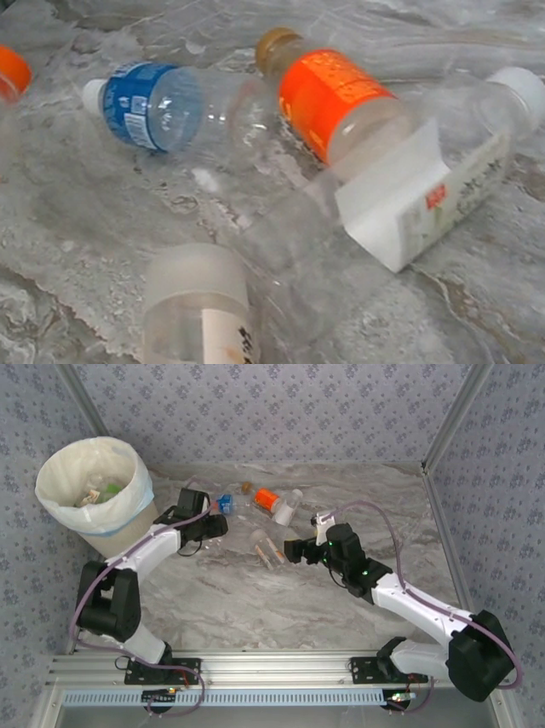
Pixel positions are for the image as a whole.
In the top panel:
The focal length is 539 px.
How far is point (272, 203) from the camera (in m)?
0.37
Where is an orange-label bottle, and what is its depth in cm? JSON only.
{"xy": [337, 106], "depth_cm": 31.6}
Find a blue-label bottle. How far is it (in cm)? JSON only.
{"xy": [160, 106], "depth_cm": 37.7}
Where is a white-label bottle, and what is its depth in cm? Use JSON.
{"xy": [444, 182], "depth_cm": 26.9}
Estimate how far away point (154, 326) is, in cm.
27.2
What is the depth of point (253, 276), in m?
0.34
